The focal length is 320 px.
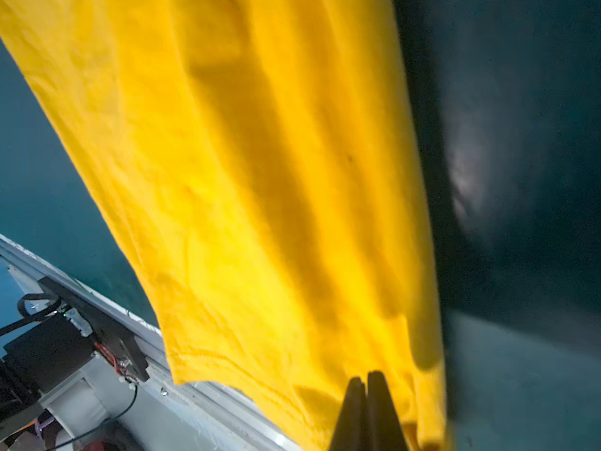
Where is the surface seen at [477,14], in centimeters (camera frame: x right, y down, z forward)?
(3.6, -4.1, 5.9)

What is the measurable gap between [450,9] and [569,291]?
0.069m

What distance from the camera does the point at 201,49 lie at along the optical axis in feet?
0.269

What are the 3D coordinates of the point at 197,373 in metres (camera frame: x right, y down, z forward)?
(-0.062, 0.087, 0.221)

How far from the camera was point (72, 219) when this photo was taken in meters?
0.286

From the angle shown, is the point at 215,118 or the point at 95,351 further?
the point at 95,351

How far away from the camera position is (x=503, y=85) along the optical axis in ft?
0.201

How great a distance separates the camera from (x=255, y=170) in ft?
0.316

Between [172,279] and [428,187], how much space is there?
0.152 meters

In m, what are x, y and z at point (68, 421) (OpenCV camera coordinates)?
(-0.429, 0.348, 0.715)

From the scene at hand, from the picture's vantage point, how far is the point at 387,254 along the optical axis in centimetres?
9.3

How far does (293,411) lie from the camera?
16.9 centimetres

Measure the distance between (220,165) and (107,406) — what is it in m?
0.787

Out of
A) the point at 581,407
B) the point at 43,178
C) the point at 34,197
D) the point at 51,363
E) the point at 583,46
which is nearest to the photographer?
the point at 583,46

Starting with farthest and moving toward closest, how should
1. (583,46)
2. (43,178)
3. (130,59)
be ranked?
(43,178) > (130,59) > (583,46)

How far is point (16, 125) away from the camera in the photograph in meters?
0.259

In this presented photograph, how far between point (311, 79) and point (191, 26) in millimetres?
31

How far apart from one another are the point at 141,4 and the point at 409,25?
3.11 inches

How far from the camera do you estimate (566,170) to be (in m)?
0.060

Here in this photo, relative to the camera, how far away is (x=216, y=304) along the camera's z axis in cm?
17.2

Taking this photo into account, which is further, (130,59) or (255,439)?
(255,439)

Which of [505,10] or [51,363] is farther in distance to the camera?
[51,363]

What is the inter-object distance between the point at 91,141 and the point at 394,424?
18.1 cm
